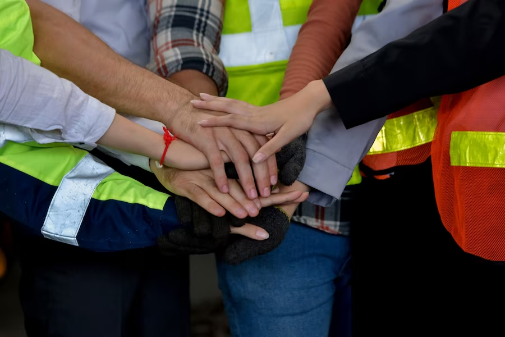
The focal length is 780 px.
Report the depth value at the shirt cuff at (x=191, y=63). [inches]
46.6 in
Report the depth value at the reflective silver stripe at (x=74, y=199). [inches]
38.6 in
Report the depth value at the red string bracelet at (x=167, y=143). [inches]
41.3 in
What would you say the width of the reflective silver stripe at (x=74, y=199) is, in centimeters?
4.3 cm
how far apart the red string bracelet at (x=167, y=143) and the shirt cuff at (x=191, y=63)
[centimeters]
18.6 cm
